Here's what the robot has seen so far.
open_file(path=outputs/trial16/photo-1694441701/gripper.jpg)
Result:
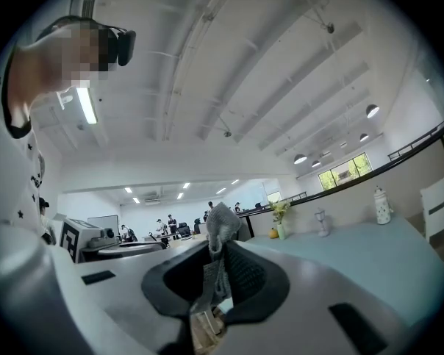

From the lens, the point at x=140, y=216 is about 4.2 m away.
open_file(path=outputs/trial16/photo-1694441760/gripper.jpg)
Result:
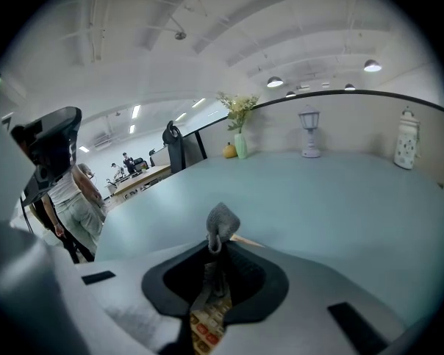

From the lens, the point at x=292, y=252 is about 0.1 m away.
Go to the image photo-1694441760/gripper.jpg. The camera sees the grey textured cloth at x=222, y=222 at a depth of 0.1 m.
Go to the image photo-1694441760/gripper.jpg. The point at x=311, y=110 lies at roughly 0.3 m from the camera.
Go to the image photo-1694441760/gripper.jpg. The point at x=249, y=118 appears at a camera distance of 0.6 m.
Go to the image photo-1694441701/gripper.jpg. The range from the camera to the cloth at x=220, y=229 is 0.1 m.
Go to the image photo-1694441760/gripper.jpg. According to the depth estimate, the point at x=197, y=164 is 0.7 m from the camera.
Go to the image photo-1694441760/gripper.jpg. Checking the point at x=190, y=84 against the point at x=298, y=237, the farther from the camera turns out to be the point at x=190, y=84.
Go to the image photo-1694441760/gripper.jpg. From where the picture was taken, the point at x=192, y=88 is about 2.5 m away.
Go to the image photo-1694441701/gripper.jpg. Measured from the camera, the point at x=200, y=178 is 3.0 m away.
